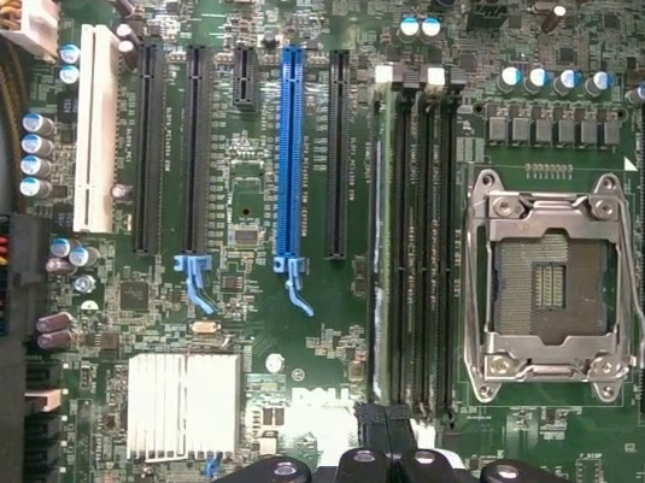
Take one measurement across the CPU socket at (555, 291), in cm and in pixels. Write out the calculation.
Physical size ~ 8.3 cm
Edge pixels: (555, 193), (555, 381)
Apparent size = 381 - 193 = 188 px
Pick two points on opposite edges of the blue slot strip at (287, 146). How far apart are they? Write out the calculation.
Physical size ~ 10.9 cm
Edge pixels: (284, 47), (294, 302)
Apparent size = sqrt((294 - 284)**2 + (302 - 47)**2) = 255 px
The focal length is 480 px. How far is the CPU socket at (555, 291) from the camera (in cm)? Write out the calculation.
Depth = focal length * physical size / apparent size = 480 * 8.3 / 188 = 21.2 cm
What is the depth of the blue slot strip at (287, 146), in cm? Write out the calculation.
Depth = focal length * physical size / apparent size = 480 * 10.9 / 255 = 20.5 cm
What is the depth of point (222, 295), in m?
0.207
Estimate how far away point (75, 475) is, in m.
0.203
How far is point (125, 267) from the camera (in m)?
0.206
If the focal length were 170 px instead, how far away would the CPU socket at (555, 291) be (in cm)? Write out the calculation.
Depth = focal length * physical size / apparent size = 170 * 8.3 / 188 = 7.5 cm
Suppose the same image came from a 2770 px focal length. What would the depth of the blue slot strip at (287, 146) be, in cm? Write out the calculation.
Depth = focal length * physical size / apparent size = 2770 * 10.9 / 255 = 118.4 cm
